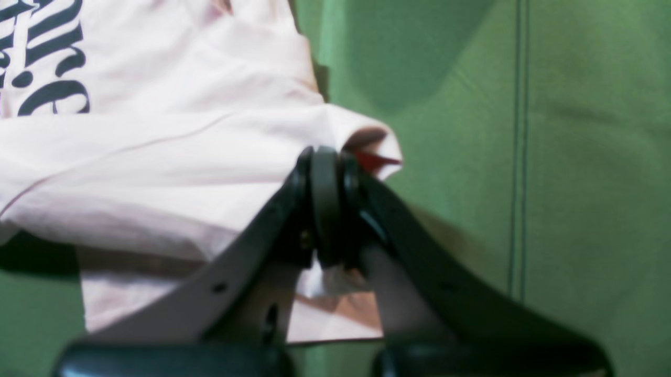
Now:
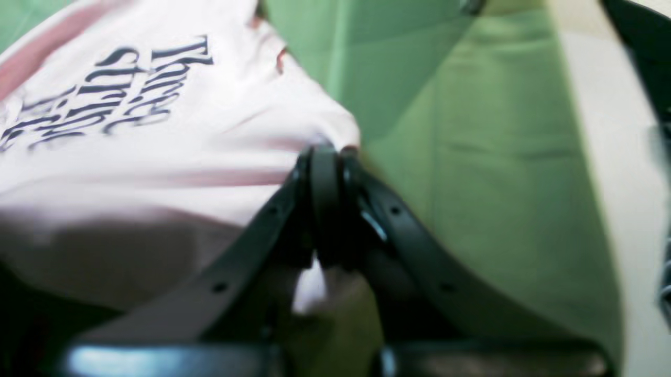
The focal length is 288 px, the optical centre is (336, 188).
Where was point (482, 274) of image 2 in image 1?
[599, 343]
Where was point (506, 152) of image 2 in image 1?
[647, 116]
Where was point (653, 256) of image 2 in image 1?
out of view
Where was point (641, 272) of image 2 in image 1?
out of view
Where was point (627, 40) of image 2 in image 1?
out of view
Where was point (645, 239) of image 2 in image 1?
out of view
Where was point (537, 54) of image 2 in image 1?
out of view
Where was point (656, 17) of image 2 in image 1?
out of view
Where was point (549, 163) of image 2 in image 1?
out of view
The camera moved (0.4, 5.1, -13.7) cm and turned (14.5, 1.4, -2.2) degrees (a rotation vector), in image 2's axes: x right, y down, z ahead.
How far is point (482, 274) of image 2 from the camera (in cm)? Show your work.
Same point in image 1: (599, 343)
Lens distortion: small
Corrected for the turn = (599, 343) rotated by (-14.5, -1.4, 2.2) degrees = (629, 462)
Shift in y = 462 − 274 = 188 px
Pixels from centre = 462 − 188 = 274 px
Depth = (focal length × move down − pixels from centre × move ahead) ÷ shift = (288 × 5.1 − 274 × (-13.7)) ÷ 188 = (1468.8 − (-3753.8)) ÷ 188 = 5222.6 ÷ 188 = 27.8 cm
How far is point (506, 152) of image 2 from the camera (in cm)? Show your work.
Same point in image 1: (647, 116)
Lens distortion: too large to triangulate
Depth by eye ≈ 33.3 cm
